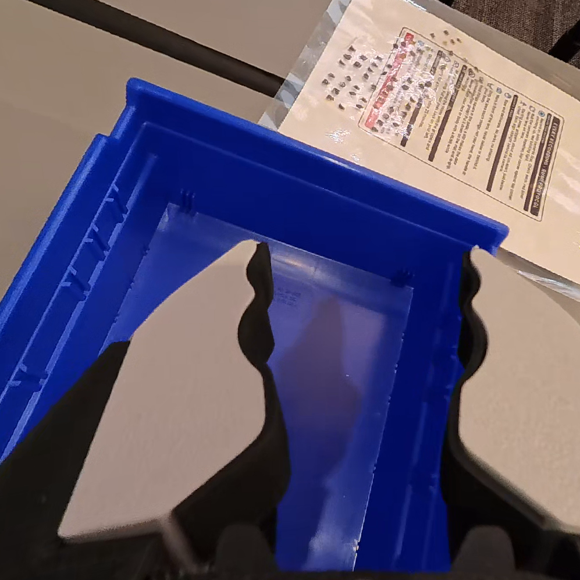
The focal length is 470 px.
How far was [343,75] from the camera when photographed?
1.270 feet

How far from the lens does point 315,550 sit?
0.284 m

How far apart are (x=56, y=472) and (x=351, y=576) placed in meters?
0.044

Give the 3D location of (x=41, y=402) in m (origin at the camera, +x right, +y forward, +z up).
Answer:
(-0.114, 0.250, -0.053)

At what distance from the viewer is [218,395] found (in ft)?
0.268

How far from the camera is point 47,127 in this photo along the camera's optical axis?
0.338 metres

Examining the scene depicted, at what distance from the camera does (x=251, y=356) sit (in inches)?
3.79

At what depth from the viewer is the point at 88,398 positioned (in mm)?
84

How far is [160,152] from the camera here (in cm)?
28.0

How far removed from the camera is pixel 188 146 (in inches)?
10.61

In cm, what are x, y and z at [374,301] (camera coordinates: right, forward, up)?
(6.5, 33.3, -0.7)

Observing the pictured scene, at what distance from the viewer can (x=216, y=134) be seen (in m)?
0.255

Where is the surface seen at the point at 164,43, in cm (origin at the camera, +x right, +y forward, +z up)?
(-8.8, 37.0, 18.5)
